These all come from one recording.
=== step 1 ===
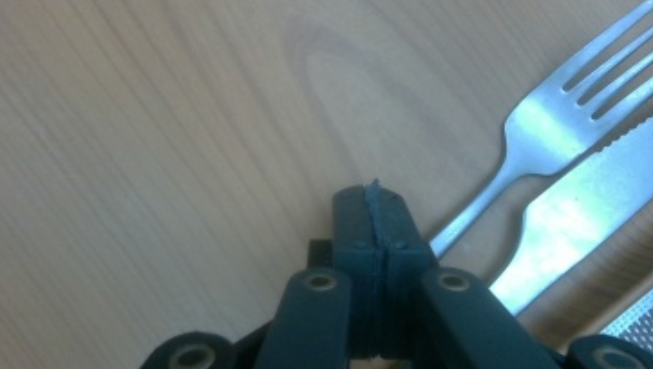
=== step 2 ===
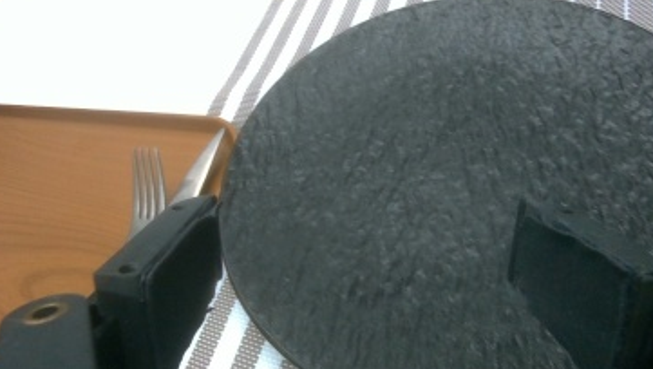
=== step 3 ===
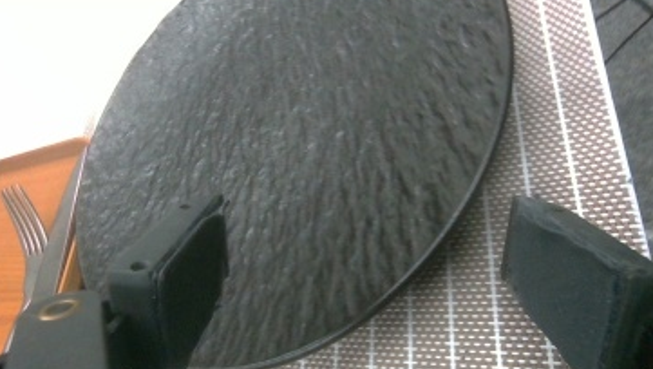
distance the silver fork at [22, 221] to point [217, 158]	0.169 m.
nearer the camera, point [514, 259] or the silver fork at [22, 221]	Point [514, 259].
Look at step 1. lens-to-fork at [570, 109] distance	0.118 m.
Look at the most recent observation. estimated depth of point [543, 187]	0.120 m.
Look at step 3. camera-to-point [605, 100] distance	0.122 m.
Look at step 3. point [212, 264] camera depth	0.090 m.
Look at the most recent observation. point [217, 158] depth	0.181 m.
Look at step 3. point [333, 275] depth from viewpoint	0.122 m.
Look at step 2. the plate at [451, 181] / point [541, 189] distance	0.036 m.
